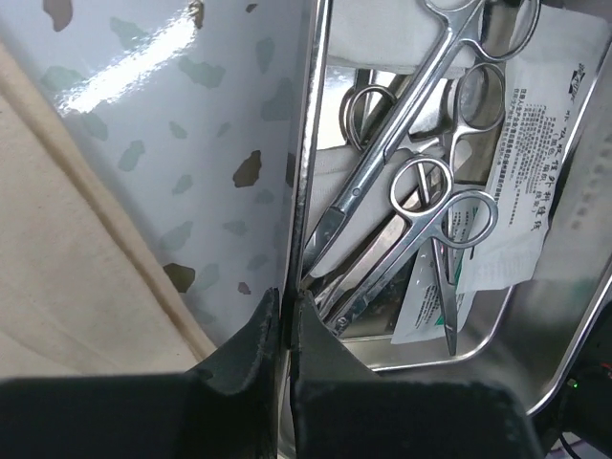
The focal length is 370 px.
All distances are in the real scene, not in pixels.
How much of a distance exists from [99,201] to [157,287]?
1.73 inches

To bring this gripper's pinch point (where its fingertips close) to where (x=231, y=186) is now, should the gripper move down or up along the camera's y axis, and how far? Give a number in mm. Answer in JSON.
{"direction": "up", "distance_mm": 46}

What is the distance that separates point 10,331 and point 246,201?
4.23 inches

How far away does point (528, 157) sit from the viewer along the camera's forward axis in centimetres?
16.2

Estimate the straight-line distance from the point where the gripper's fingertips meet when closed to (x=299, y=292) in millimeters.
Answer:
18

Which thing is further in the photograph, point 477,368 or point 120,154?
point 477,368

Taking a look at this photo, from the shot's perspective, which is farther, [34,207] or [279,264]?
[279,264]

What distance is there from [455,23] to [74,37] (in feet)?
0.450

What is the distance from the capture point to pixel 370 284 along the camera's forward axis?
0.564ft

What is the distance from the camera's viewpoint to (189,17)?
148mm

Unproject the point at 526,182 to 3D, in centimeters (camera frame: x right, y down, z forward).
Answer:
(9.7, -2.3, 16.8)

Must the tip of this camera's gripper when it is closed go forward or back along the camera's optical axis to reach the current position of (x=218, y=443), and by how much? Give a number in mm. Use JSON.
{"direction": "back", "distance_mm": 106}

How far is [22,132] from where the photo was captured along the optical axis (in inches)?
5.19

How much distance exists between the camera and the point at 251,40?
0.161m

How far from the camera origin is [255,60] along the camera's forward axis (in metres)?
0.164

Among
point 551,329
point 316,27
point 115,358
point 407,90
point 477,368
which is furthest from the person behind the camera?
point 477,368

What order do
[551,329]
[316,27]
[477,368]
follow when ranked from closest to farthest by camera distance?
1. [316,27]
2. [551,329]
3. [477,368]

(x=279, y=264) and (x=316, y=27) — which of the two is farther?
(x=279, y=264)

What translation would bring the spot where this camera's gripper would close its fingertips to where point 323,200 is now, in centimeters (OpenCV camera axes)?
(1.3, -3.8, 0.6)

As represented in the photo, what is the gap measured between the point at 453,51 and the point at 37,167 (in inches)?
6.24

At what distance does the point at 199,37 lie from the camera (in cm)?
15.2

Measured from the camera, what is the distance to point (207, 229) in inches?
6.78

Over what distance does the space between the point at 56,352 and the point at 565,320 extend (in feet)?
0.779

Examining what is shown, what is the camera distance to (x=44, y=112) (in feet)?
0.437

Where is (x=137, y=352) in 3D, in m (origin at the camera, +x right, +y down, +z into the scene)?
(-0.080, 0.054, 0.168)

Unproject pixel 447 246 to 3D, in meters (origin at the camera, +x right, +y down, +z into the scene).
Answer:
(0.063, 0.006, 0.174)

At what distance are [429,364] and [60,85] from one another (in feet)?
0.740
